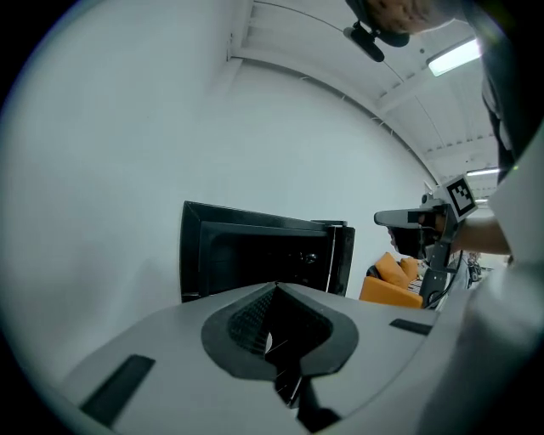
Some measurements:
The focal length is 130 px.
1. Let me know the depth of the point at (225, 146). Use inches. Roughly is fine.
33 in
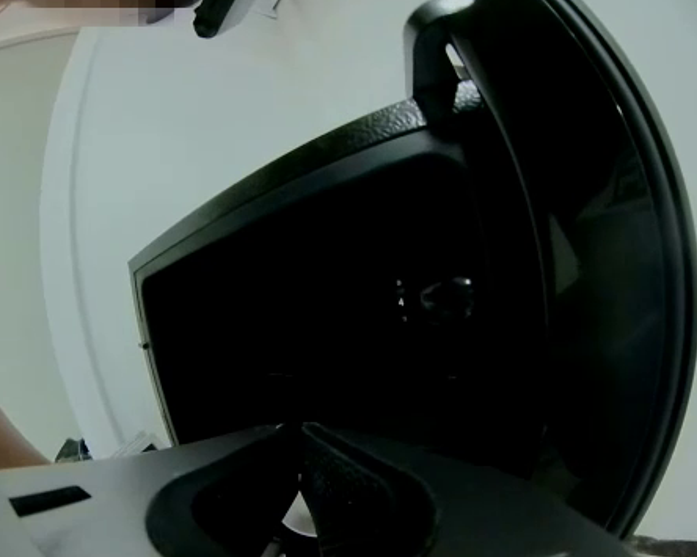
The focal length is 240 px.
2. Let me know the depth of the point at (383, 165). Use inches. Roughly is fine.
5 in
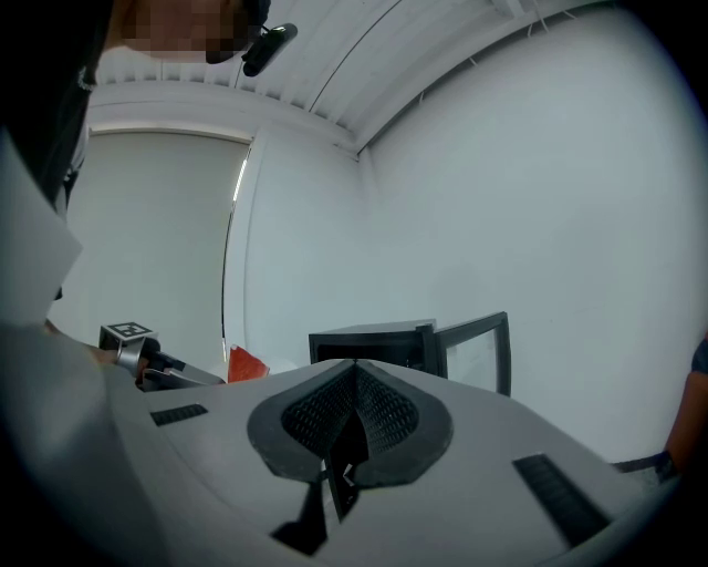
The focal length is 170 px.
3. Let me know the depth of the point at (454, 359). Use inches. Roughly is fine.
14 in
